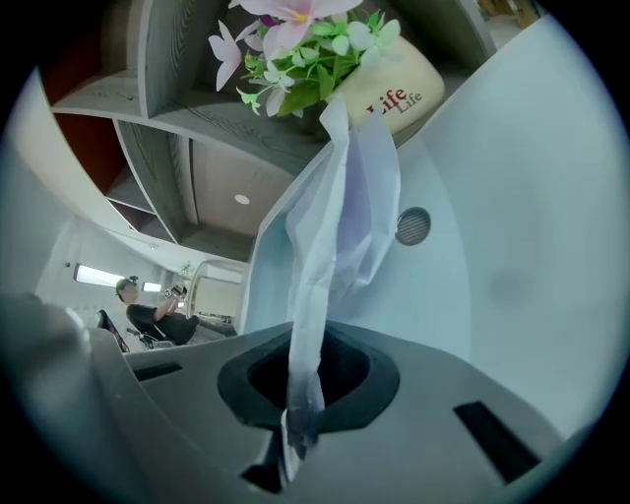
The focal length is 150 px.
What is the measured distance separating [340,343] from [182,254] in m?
1.934

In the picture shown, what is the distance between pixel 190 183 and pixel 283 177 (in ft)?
1.261

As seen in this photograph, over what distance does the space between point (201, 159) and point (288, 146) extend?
0.900ft

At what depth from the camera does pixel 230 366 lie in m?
0.049

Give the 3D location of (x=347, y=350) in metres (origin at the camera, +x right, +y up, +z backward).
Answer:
(0.018, -0.055, -0.070)

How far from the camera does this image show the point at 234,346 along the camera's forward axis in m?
0.064

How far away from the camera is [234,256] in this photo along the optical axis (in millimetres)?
668

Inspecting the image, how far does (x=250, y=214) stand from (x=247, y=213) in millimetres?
11

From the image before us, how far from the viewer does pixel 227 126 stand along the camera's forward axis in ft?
0.476

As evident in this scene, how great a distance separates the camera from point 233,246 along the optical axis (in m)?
0.673

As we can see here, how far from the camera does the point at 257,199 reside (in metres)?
0.442

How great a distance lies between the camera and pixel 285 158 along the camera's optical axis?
7.27 inches

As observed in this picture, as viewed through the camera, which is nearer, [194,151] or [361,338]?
[361,338]

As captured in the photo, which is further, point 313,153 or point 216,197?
point 216,197

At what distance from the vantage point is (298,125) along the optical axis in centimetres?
21.7

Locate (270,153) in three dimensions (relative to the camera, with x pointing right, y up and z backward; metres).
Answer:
(-0.060, 0.127, -0.173)

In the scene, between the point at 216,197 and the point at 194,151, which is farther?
the point at 216,197

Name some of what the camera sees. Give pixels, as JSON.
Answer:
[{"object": "flower pot", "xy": [389, 91]}, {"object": "sheet", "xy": [330, 217]}]
